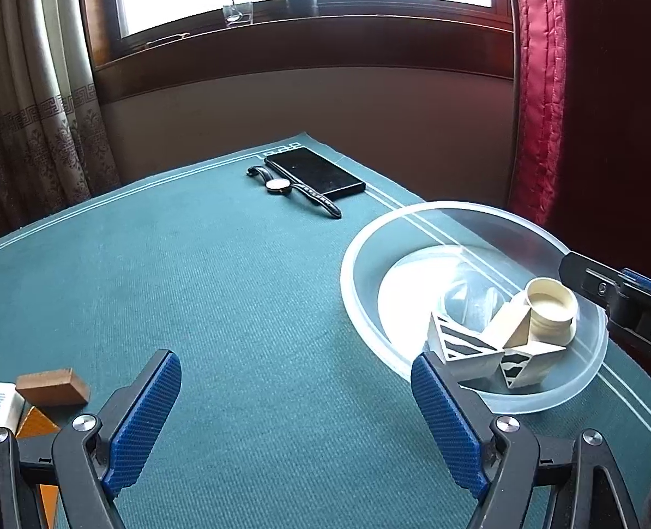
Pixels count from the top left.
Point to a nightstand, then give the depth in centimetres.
There isn't a nightstand in this view.

What is the Euclidean distance between the point at (519, 433) and the point at (58, 176)?
Close to 103 cm.

Which object has the greater depth, the point at (374, 148) or the black phone?
Probably the point at (374, 148).

Please tell me the depth of the point at (481, 218) as seen from the camera.
Maybe 32 cm.

Distance of the brown block at (50, 386) from the lens?
The brown block at (50, 386) sits about 16 cm away.

Can the camera see the cream round cup right now? Return a boolean.
true

